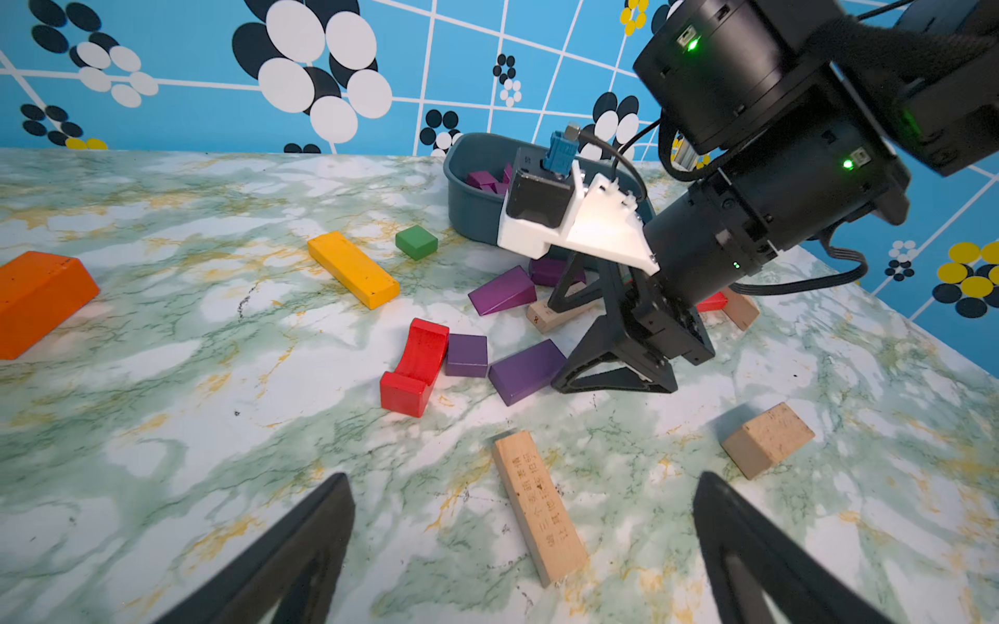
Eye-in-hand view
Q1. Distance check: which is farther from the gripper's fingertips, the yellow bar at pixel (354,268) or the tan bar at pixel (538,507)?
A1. The yellow bar.

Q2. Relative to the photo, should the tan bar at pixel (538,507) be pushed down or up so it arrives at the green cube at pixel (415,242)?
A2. Up.

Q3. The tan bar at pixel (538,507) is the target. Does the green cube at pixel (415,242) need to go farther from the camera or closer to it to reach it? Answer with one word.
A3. Closer.

